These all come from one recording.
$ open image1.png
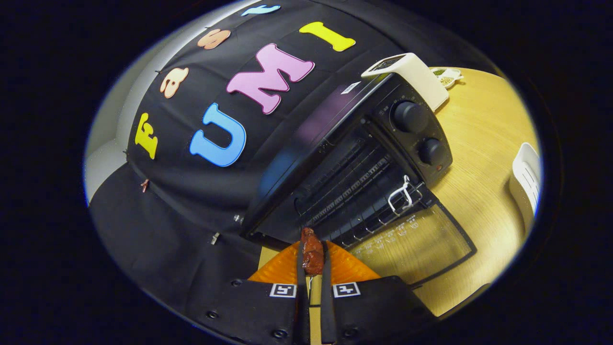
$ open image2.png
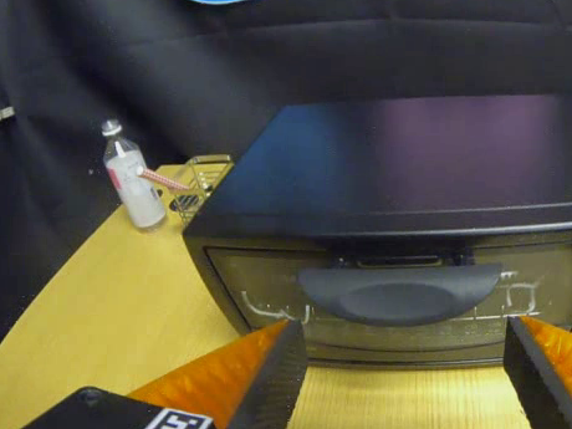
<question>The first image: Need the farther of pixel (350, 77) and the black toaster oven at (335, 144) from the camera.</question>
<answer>pixel (350, 77)</answer>
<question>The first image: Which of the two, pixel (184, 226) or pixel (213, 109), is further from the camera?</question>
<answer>pixel (184, 226)</answer>
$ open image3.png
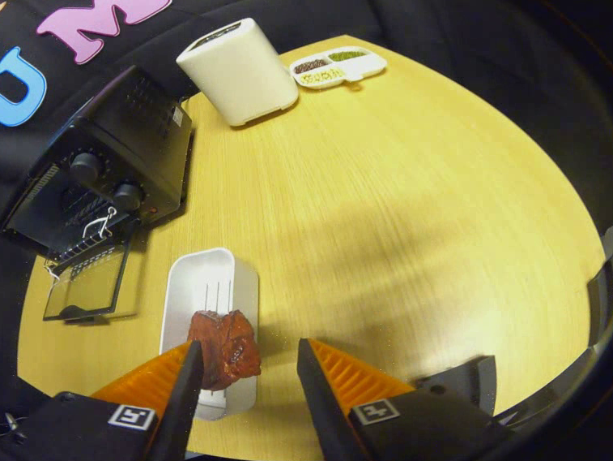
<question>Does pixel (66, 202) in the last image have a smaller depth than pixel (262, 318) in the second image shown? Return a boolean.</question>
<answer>False</answer>
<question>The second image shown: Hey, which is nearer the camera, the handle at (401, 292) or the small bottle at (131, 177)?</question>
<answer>handle</answer>
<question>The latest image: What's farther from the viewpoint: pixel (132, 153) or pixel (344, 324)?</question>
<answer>pixel (132, 153)</answer>
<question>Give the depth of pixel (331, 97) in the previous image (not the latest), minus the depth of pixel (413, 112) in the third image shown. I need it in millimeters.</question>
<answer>454</answer>
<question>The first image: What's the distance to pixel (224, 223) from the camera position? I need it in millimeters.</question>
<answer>890</answer>
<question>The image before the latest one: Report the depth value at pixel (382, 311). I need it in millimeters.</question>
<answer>222</answer>
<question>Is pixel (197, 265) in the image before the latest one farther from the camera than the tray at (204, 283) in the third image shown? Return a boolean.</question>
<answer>True</answer>
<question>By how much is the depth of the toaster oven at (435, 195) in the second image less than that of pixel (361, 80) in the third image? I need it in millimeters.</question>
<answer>119</answer>
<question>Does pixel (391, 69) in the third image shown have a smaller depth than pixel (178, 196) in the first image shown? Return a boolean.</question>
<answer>True</answer>
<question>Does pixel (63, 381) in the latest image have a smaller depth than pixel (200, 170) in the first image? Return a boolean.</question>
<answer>True</answer>
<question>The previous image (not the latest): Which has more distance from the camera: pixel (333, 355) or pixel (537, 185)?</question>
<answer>pixel (333, 355)</answer>
